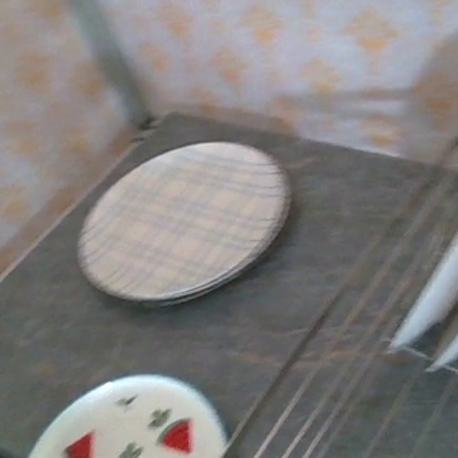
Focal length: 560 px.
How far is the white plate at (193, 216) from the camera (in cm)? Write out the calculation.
Actual size ≈ 26.0 cm
Edge pixels: (88, 277), (280, 168)
Size in pixels = sqrt((280 - 88)^2 + (277 - 168)^2) = 221 px
Depth = focal length * actual size / size in pixels = 560 * 26.0 / 221 = 65.9 cm
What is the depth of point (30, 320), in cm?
67.5
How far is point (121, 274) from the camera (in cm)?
63.6
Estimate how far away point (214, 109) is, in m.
0.823
